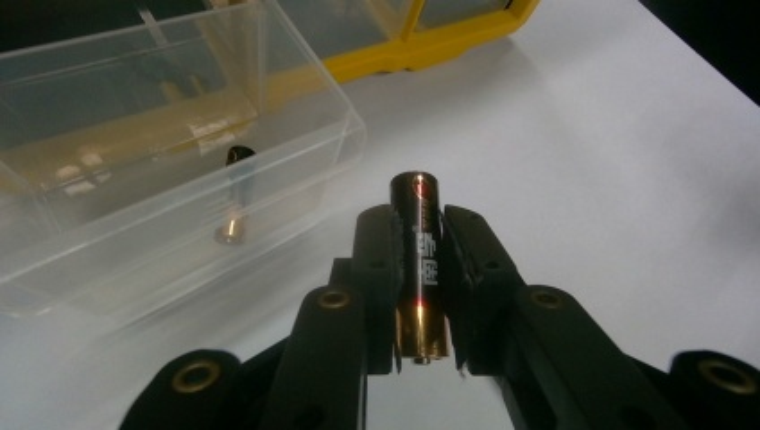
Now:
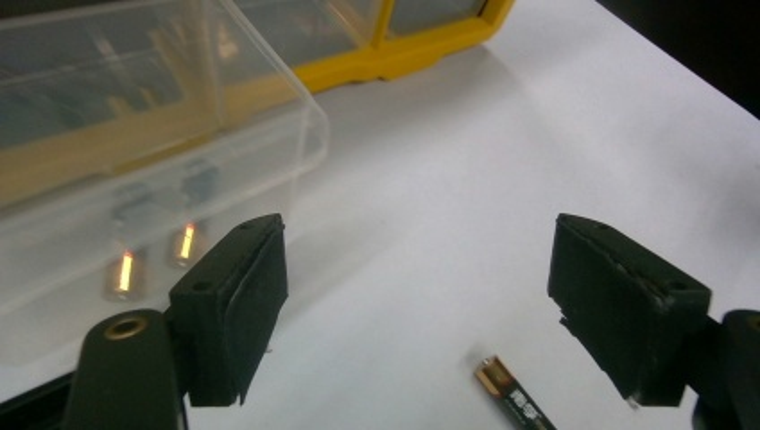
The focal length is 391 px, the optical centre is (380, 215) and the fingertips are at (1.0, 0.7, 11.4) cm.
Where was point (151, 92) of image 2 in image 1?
[199, 79]
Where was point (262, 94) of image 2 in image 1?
[297, 83]
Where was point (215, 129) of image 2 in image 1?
[255, 116]
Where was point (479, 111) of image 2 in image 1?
[499, 105]
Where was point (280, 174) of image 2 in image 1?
[319, 177]
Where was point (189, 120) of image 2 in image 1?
[228, 105]
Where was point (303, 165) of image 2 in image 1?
[340, 168]
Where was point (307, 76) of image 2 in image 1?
[338, 67]
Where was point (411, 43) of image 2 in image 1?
[439, 36]
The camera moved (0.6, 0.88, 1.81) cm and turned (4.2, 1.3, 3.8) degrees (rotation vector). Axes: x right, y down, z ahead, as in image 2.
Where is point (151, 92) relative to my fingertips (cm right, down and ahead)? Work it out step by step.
Same point in image 1: (199, 79)
Lens distortion: small
With the camera's turn undone = (199, 79) rotated by (-4.2, -1.3, -3.8) degrees = (185, 121)
Parallax in x = 185 - 151 = 34 px
Pixels from centre = 185 - 380 = -195 px
Depth = (focal length * move right - pixels from centre * move ahead) / parallax = (391 * 0.6 - (-195) * 1.81) / 34 = (234.6 - (-352.95)) / 34 = 587.55 / 34 = 17.3 cm
Right of the camera = (x - centre x) * depth / focal length = (151 - 380) * 17.3 / 391 = -10.1 cm
Down from the camera = (y - centre y) * depth / focal length = (92 - 215) * 17.3 / 391 = -5.4 cm
Offset = (right, down, depth) - fingertips = (-10.1, -5.4, 17.3) - (1.0, 0.7, 11.4) = (-11.1, -6.1, 5.9) cm
Between the fingers? no
